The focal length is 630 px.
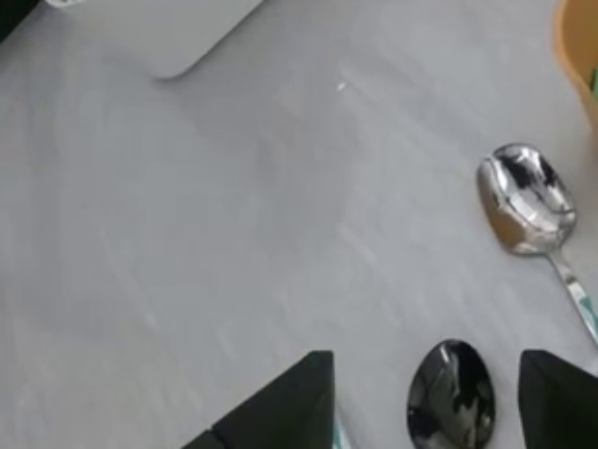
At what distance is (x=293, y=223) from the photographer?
331 millimetres

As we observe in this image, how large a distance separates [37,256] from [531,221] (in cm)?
29.6

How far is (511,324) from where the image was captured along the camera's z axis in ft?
0.87

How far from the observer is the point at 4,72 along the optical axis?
481 mm

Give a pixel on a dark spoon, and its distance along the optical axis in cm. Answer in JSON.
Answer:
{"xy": [444, 407], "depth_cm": 25.2}

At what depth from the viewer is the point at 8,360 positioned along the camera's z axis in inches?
15.05

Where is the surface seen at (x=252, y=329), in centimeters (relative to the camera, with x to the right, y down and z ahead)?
(-2.3, 5.4, 32.0)

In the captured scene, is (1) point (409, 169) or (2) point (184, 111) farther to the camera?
(2) point (184, 111)

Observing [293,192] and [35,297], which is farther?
[35,297]

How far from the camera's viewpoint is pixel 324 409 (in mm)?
87

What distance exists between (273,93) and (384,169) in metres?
0.09

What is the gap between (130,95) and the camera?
16.45 inches

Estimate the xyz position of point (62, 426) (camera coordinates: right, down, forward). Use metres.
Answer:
(-0.128, 0.111, 0.349)

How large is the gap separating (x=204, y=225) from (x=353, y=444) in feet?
0.48

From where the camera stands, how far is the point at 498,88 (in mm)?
308

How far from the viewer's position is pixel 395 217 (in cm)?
30.7

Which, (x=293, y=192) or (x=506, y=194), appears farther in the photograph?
(x=293, y=192)

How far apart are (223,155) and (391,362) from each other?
159 mm
